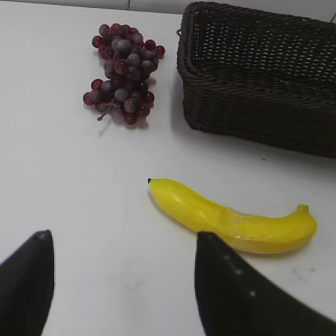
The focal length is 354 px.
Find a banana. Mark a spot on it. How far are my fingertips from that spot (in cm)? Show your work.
Where the fingertips would meet: pixel (125, 266), depth ≈ 12.0 cm
Banana: pixel (232, 220), depth ≈ 35.2 cm
Ahead = object depth − fingertip depth = 35.2 − 12.0 = 23.2 cm
Right of the fingertips ≈ 11.2 cm
Down from the fingertips ≈ 2.3 cm
Distance = √(ahead² + right² + down²) = √(23.2² + 11.2² + 2.3²) = 25.9 cm
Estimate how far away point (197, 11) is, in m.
0.510
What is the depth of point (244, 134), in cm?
46.2
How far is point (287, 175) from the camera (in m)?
0.444
